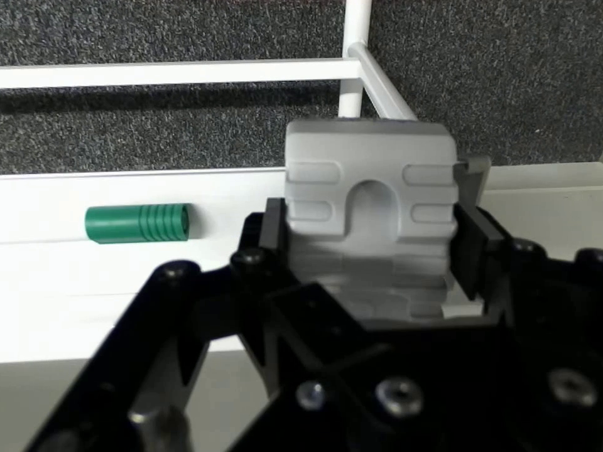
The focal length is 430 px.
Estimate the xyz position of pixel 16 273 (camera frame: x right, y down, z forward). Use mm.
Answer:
(-137, 23, 208)

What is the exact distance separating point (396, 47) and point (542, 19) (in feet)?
0.895

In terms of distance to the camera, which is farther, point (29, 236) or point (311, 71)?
point (311, 71)

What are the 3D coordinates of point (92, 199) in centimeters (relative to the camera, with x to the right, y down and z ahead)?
(-9.4, -1.2, 19.4)

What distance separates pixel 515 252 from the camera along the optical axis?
130 mm

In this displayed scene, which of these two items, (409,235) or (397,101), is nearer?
(409,235)

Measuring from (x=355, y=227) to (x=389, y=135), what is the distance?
0.035 metres

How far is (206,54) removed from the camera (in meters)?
0.795

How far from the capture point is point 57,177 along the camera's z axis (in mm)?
188

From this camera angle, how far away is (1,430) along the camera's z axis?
485 millimetres

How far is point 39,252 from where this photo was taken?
20.2 centimetres

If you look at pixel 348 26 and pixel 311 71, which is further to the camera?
pixel 348 26

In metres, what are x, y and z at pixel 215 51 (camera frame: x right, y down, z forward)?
(-0.159, -0.323, 0.793)

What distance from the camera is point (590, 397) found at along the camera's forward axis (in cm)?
7.3

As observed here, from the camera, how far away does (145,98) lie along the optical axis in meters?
0.836

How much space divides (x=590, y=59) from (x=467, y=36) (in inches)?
10.30

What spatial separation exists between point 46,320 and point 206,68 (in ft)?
1.533

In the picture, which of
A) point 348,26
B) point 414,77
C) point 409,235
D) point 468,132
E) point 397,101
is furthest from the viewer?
point 468,132

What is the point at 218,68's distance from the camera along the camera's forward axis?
1.982ft

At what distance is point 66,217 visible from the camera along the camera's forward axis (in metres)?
0.194

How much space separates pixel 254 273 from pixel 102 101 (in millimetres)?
845

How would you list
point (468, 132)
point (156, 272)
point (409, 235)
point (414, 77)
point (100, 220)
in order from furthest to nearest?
point (468, 132) → point (414, 77) → point (100, 220) → point (409, 235) → point (156, 272)

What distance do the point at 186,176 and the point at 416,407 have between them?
152 mm
